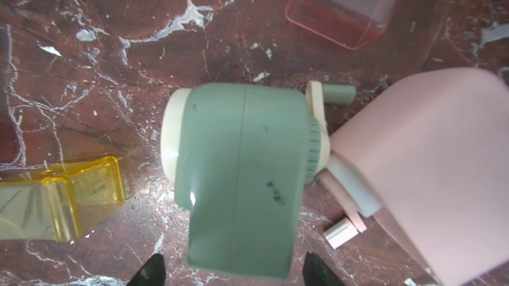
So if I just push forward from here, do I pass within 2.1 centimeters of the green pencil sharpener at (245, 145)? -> No
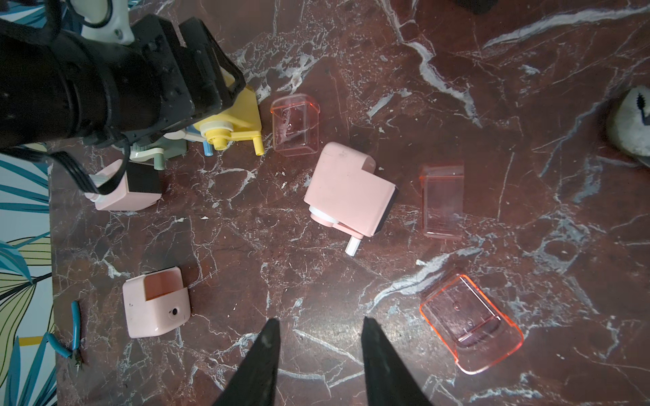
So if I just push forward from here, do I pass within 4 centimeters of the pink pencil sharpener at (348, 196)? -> Yes
